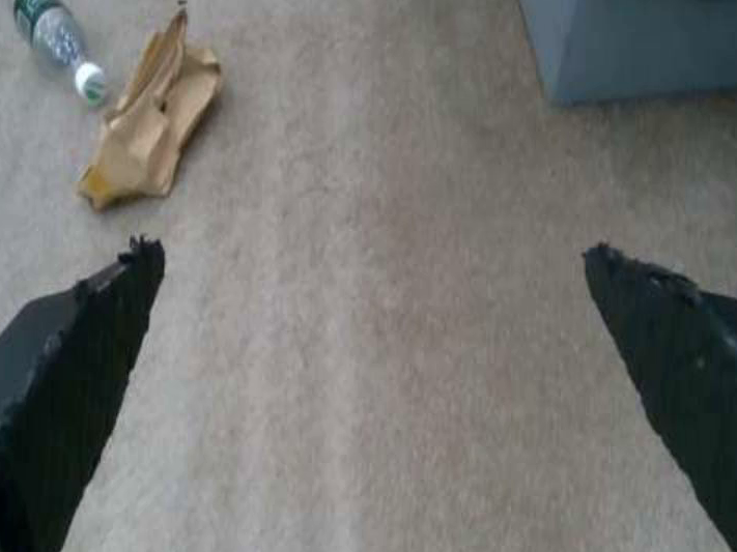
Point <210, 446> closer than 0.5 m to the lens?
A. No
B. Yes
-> B. Yes
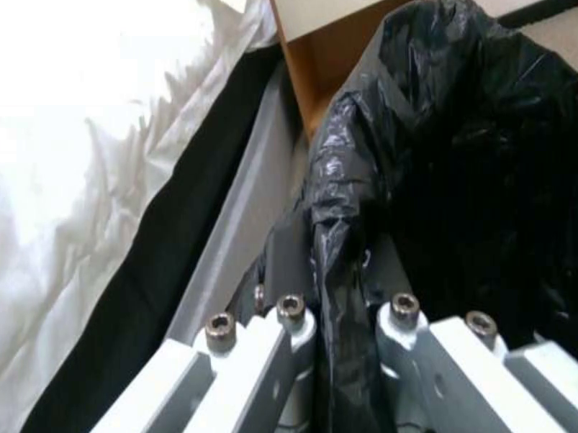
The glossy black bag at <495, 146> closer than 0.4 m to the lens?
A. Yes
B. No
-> A. Yes
